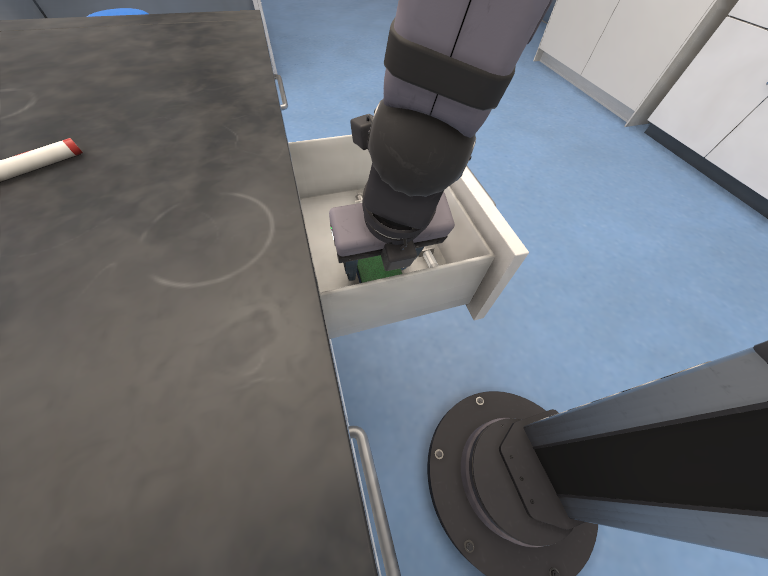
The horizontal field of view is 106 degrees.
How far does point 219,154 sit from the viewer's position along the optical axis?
358 mm

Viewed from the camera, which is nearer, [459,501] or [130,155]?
[130,155]

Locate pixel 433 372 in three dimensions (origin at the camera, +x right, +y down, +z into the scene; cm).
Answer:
(17.9, 30.6, 104.6)

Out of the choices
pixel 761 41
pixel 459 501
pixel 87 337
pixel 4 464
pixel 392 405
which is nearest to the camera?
pixel 4 464

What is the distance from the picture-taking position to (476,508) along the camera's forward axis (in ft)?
2.50

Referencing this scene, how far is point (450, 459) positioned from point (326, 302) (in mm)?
766

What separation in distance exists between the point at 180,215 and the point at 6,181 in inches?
8.28

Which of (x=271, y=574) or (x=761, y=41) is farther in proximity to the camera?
(x=761, y=41)

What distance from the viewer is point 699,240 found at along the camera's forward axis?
1.47 meters

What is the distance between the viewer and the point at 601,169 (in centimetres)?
177.7

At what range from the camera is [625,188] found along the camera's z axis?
168.0 centimetres

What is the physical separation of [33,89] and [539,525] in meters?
1.29

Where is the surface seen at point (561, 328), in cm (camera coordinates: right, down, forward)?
(71.5, 16.3, 116.2)

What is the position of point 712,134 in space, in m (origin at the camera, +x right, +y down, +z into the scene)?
(1.890, -0.883, 1.659)

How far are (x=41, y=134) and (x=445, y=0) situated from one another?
53.3 centimetres

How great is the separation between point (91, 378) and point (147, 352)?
3.6cm

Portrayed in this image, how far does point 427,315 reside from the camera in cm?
117.4

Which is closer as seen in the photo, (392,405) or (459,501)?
(459,501)

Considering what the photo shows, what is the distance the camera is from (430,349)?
1.09 metres

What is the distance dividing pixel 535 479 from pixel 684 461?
41.0 cm

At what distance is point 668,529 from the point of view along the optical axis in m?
0.46

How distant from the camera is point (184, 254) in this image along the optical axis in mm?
270

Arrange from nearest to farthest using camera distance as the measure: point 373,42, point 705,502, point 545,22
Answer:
point 705,502 → point 373,42 → point 545,22
